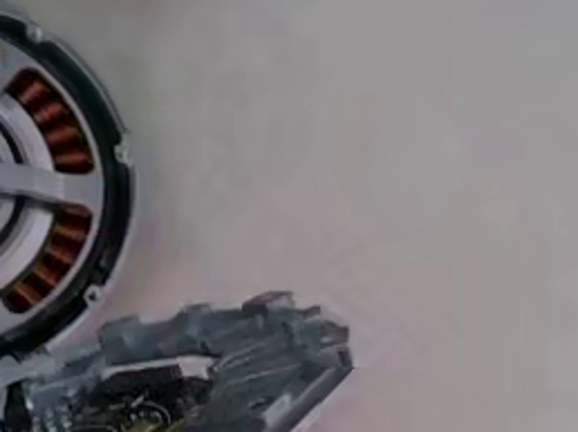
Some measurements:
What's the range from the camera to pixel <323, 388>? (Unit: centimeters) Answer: 9.4 cm
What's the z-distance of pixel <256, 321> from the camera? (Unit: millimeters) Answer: 125 mm
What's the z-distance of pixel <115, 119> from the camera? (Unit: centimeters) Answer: 20.6 cm
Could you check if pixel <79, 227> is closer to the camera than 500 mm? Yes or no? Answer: yes
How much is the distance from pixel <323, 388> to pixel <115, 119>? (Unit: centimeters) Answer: 12.7 cm
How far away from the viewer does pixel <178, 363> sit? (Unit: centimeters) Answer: 12.5 cm
